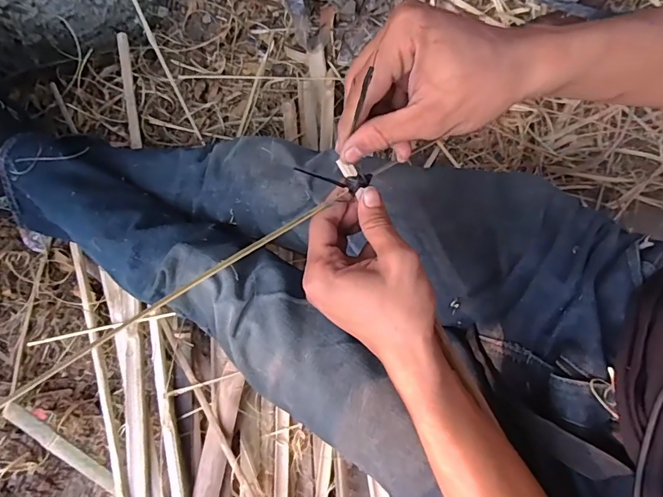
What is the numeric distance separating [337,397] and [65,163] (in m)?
0.478

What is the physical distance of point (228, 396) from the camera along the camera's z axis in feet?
2.105

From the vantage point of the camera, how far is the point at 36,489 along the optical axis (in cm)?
70.4

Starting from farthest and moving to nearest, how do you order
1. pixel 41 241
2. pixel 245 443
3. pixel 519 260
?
pixel 41 241 > pixel 245 443 > pixel 519 260

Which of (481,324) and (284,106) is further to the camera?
(284,106)

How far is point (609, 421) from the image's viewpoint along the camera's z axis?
0.354 meters

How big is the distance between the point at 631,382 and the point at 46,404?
0.791m

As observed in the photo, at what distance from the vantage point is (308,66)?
0.786 meters

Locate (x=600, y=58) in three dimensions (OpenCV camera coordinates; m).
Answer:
(0.167, -0.118, 0.274)

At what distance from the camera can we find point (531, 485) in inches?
12.33

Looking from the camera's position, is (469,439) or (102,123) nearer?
(469,439)

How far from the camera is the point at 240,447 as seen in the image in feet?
2.151

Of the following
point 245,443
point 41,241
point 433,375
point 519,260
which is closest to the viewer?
point 433,375

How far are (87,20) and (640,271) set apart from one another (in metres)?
0.926

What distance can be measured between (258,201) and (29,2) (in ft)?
1.805

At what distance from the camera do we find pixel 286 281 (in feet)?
1.565

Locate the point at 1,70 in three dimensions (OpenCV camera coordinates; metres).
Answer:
(-0.571, -0.308, 0.758)

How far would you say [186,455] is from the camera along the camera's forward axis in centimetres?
63.2

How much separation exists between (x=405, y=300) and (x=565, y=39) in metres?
0.192

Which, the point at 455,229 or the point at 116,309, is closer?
the point at 455,229

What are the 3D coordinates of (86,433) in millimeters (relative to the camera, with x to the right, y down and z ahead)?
(-396, 297, 714)

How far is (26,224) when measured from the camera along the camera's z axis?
0.681 metres

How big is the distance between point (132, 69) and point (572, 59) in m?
0.740
